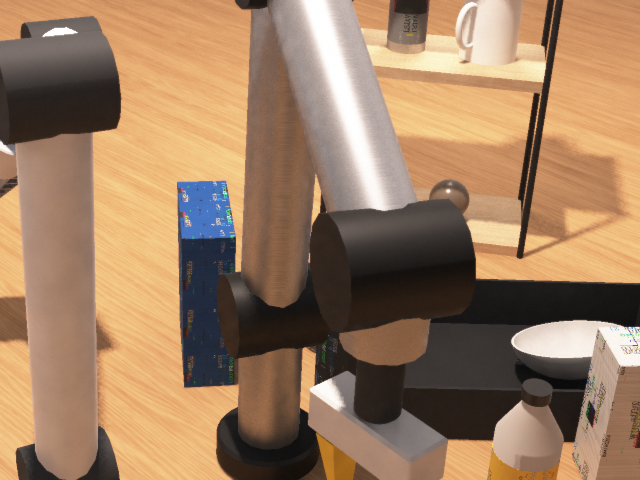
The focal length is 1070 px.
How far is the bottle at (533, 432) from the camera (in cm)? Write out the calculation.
True size ≈ 6.8 cm
Opposite edges: (496, 426), (563, 437)
Size in the image = sqrt((563 - 496)^2 + (437 - 426)^2) = 68 px
Distance = focal length * true size / size in the image = 1070 * 6.8 / 68 = 107.0 cm
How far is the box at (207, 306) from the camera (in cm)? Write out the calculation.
True size ≈ 26.3 cm
Opposite edges: (205, 181), (209, 385)
Size in the image = sqrt((209 - 205)^2 + (385 - 181)^2) = 204 px
Distance = focal length * true size / size in the image = 1070 * 26.3 / 204 = 137.9 cm
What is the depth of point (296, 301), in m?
1.12
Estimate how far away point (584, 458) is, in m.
1.23
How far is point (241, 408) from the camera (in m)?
1.20
